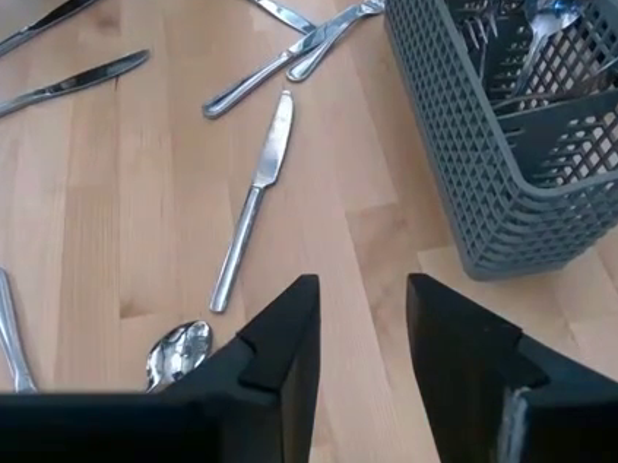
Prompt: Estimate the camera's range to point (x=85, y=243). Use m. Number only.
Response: 0.394

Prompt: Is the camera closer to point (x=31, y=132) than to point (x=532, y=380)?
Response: no

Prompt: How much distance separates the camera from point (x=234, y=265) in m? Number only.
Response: 0.376

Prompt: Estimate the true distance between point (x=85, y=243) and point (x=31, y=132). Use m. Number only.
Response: 0.144

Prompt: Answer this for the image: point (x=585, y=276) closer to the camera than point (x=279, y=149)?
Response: yes

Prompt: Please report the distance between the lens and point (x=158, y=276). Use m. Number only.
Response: 0.377

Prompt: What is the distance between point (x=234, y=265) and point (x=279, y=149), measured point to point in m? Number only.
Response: 0.117

